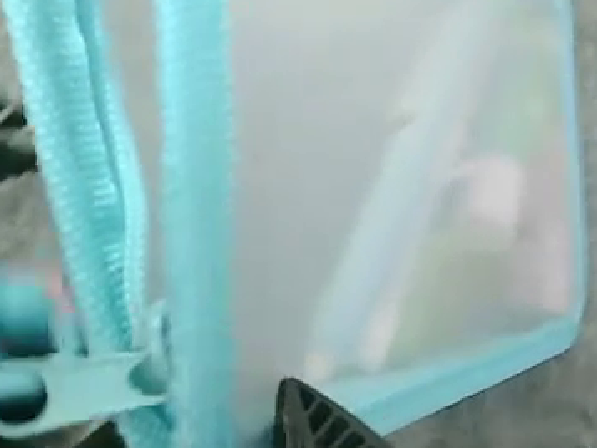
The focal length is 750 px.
How far does the camera sit from the stationery at pixel 442,219, in meters? Digits only.
0.238
How far does the camera sit from pixel 149,219, in meters? Digits only.
0.121
How far does the camera sit from pixel 30,316, in meters? Digits only.
0.128
How far does the camera sit from pixel 574,368, in meters? Digits only.
0.257
How far does the camera sit from pixel 418,40, in meters? Digits only.
0.245
